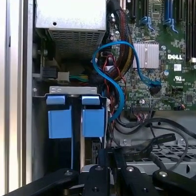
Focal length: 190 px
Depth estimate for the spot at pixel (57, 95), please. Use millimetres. 178 mm
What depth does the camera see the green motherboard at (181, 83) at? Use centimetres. 33.6 cm
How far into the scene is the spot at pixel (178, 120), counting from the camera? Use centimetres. 34.8 cm
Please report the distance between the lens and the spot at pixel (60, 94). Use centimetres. 17.8 cm
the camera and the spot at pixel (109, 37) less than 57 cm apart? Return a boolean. True
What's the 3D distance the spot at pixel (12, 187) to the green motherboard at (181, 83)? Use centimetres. 33.7 cm
